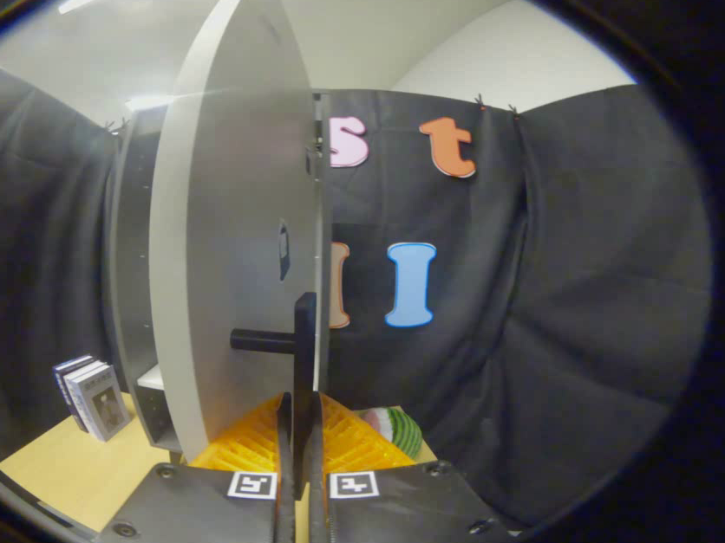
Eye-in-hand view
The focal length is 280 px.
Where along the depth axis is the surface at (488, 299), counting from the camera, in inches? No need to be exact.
35 inches

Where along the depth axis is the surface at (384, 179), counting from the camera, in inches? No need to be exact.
33 inches

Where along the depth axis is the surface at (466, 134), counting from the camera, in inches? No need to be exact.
33 inches

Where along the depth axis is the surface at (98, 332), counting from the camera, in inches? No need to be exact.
28 inches

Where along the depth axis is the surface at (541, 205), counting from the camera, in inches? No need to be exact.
32 inches

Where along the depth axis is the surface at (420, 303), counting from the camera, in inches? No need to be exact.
35 inches

